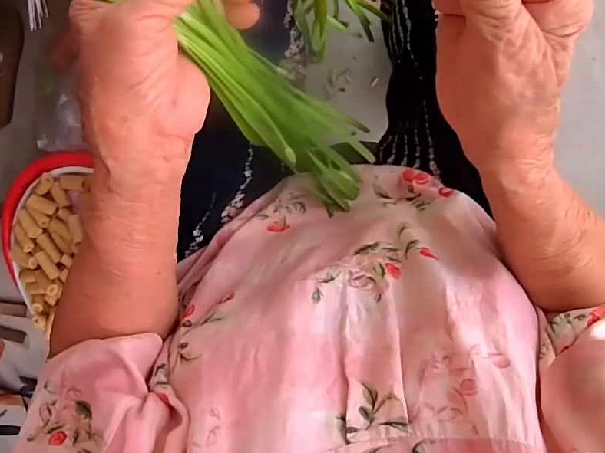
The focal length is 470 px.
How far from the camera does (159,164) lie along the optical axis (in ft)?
0.724

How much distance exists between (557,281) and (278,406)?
17.7 cm

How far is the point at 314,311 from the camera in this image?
0.907ft

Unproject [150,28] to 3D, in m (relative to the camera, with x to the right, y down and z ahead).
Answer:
(-0.065, -0.082, 0.180)

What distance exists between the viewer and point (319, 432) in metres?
0.220

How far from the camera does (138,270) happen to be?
25.3 centimetres

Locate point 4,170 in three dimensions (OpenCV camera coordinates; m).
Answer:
(-0.623, -0.088, 0.847)

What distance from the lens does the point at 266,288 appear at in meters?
0.294

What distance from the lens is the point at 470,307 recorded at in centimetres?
25.4

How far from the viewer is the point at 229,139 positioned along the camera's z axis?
1.176ft

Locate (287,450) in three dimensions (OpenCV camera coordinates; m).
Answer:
(-0.006, 0.106, 0.204)

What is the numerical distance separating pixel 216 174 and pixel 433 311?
194 millimetres

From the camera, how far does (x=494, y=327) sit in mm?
245

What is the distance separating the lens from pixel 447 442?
0.209m
